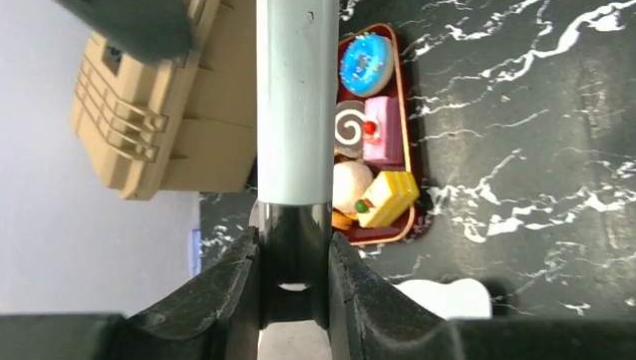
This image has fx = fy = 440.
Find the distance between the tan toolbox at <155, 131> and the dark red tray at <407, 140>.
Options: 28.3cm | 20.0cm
28.3cm
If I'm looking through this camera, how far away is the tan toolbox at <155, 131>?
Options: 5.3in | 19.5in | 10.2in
19.5in
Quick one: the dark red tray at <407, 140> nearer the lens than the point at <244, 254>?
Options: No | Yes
No
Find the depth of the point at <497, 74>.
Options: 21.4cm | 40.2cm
40.2cm
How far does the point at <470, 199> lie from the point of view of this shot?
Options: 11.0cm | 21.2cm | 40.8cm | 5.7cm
40.8cm
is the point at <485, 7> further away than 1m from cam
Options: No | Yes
No
